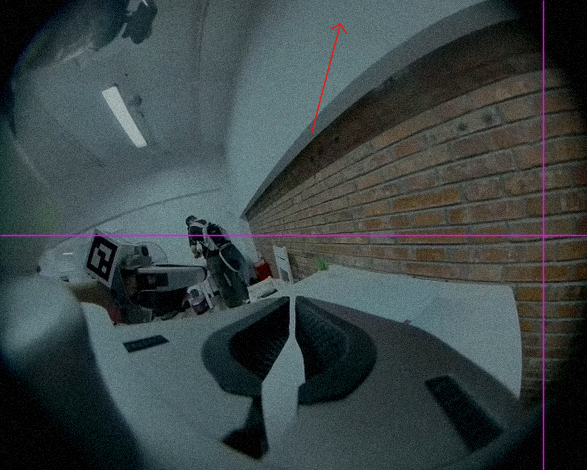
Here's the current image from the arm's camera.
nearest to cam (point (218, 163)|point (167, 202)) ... point (167, 202)
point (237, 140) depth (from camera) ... 1.44 m
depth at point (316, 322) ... 0.08 m
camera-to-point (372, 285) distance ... 0.47 m
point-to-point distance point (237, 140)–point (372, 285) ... 1.92 m
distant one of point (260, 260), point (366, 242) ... point (260, 260)
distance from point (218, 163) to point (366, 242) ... 3.07 m
